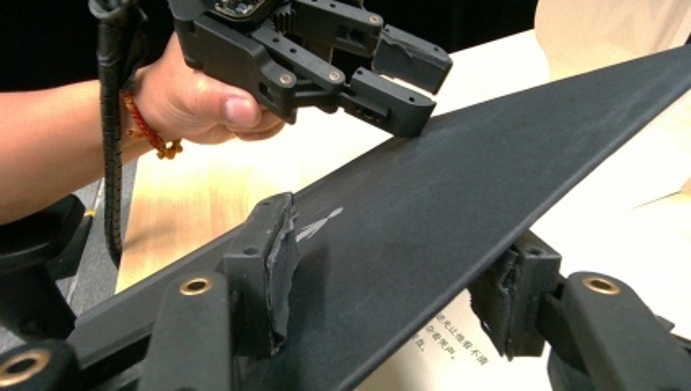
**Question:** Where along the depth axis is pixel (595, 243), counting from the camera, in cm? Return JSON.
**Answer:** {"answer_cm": 25.3}

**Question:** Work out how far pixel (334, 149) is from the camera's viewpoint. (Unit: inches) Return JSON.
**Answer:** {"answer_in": 15.1}

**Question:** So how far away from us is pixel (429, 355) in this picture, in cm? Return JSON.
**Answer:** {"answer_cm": 21.5}

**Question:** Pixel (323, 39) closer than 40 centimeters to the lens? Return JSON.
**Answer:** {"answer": true}

